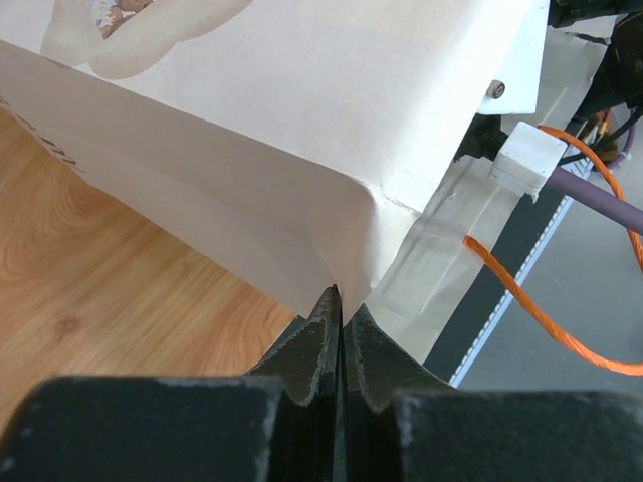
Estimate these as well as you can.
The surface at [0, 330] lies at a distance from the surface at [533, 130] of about 12.4 inches.
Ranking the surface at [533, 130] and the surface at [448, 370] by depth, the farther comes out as the surface at [448, 370].
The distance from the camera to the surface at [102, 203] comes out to 11.9 inches.
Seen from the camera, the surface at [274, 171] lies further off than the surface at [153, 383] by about 3.0 inches.
